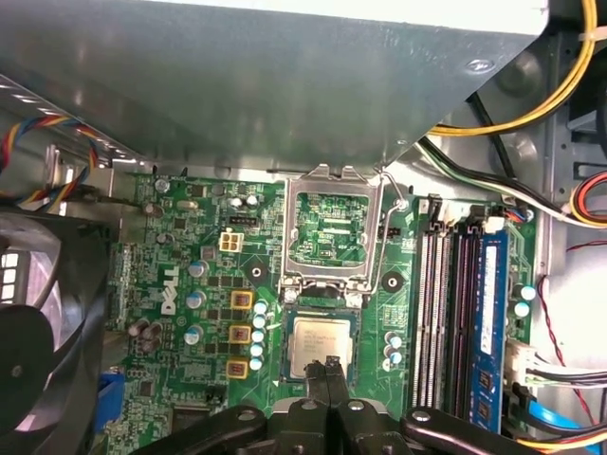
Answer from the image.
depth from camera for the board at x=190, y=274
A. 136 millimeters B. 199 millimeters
B
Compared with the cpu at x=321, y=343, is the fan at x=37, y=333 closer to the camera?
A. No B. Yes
B
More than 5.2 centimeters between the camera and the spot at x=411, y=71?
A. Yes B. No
A
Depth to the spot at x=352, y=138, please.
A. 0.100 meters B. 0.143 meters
B
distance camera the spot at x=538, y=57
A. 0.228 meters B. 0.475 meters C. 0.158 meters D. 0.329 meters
A
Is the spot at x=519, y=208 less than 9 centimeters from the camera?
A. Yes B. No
B
